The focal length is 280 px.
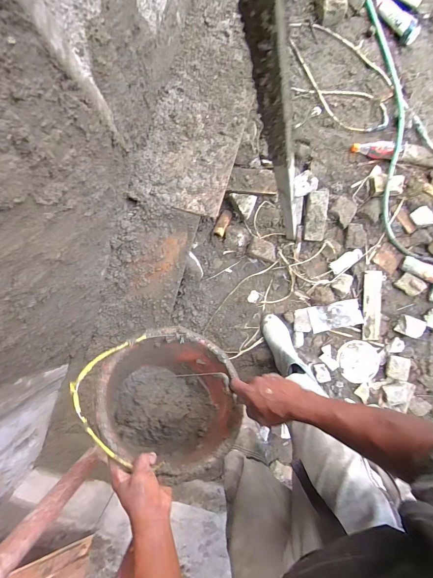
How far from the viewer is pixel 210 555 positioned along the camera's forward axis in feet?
2.993

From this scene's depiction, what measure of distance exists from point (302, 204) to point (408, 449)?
3.518 feet

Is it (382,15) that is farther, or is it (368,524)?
(382,15)

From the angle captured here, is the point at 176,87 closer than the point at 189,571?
No

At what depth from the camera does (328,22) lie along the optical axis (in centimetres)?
132.3

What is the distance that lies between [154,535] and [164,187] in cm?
103.6

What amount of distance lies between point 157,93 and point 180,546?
5.382 ft

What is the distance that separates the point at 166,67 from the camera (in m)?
1.190

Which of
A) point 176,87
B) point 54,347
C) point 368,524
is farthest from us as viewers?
point 176,87

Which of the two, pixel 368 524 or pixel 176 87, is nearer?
pixel 368 524

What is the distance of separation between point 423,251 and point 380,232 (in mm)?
238

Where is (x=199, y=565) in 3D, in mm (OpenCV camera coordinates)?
(-52, 847, 867)

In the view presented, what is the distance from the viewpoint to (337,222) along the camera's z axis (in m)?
1.284

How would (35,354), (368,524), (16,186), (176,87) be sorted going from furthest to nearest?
(176,87) > (35,354) > (16,186) > (368,524)

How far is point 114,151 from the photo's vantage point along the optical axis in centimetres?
94.6

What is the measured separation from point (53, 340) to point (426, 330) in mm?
1479

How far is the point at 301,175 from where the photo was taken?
1234 mm

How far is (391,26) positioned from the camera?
4.527 feet

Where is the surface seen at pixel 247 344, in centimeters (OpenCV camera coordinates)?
(13.7, 24.6, 124.8)

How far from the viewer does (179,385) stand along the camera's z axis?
70.4 centimetres

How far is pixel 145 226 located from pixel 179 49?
0.808m

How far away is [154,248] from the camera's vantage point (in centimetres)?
113.4

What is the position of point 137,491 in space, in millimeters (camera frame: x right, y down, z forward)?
(-116, 297, 416)
